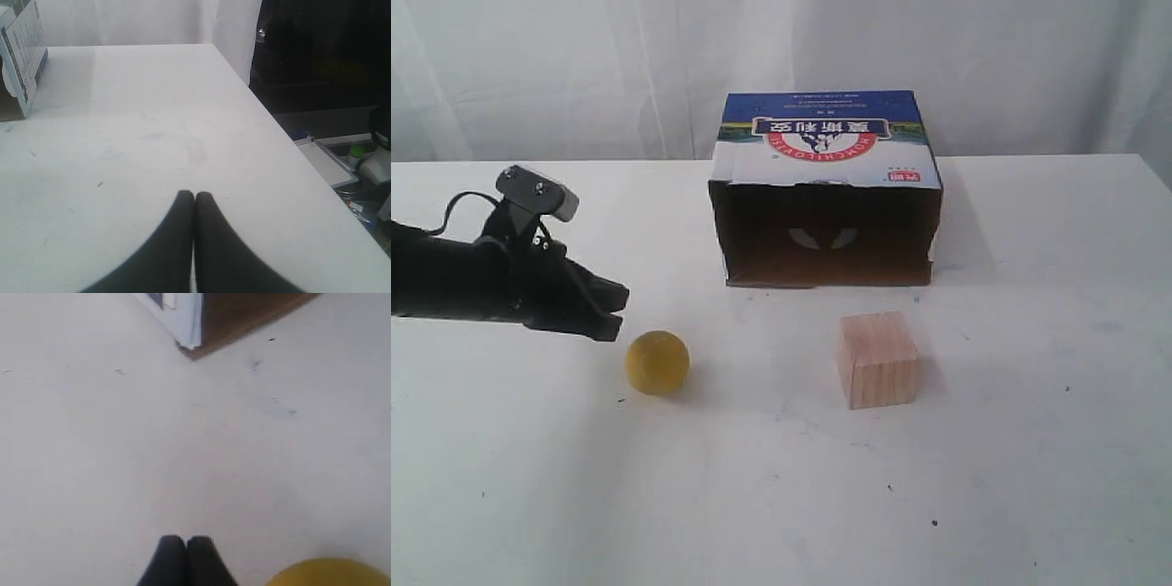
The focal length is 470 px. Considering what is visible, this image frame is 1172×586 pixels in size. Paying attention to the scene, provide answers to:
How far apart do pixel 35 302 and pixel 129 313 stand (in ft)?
0.18

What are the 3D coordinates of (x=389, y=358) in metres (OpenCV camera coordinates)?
(0.107, -0.045, 0.266)

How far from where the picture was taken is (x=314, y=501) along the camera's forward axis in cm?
21.4

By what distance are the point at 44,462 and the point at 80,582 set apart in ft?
0.19

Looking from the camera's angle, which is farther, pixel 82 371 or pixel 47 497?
pixel 82 371

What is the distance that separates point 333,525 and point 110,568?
9.8 centimetres

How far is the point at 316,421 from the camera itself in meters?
0.24

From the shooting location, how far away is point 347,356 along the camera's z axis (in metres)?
0.26

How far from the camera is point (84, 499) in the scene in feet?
0.67

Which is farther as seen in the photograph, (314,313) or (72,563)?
(314,313)

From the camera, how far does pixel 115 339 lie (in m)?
0.26

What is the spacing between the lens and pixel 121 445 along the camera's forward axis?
8.67 inches

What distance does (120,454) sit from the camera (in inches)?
8.55

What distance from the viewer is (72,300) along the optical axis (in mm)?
270

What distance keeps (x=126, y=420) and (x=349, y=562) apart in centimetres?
11.8

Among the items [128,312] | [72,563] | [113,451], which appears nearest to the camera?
[72,563]

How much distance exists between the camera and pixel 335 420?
24.0cm

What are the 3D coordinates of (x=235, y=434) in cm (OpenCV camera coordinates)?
(2.0, -0.2, 23.0)

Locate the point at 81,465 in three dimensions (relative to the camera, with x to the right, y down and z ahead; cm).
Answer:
(-5.2, 1.2, 21.2)

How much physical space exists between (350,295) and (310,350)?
0.180 feet

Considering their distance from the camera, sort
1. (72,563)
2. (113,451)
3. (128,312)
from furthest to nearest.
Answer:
(128,312)
(113,451)
(72,563)

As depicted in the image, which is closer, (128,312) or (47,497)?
(47,497)

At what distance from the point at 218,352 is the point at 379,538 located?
4.84 inches
